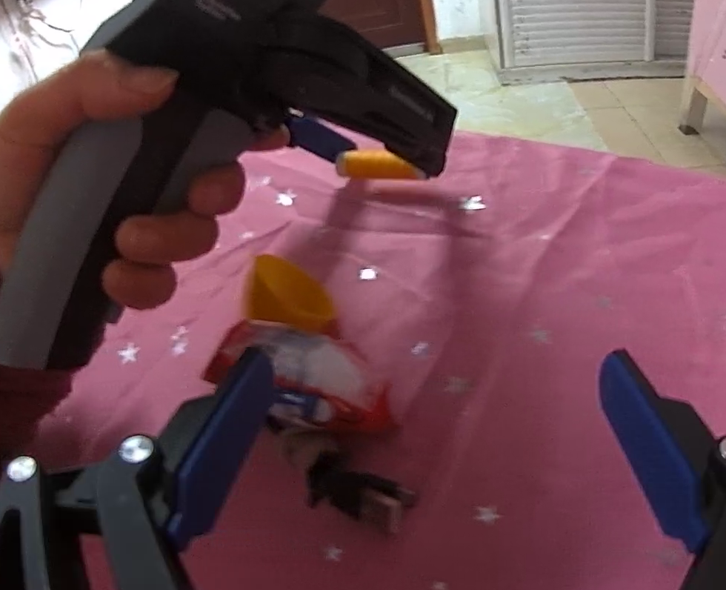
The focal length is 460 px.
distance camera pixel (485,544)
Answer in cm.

12.9 centimeters

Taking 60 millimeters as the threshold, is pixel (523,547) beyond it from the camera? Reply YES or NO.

YES

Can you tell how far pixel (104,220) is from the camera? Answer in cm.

12.9 centimeters

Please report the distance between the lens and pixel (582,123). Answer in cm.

156.8 centimeters

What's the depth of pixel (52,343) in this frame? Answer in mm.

122 millimeters

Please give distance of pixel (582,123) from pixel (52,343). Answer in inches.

73.7 inches

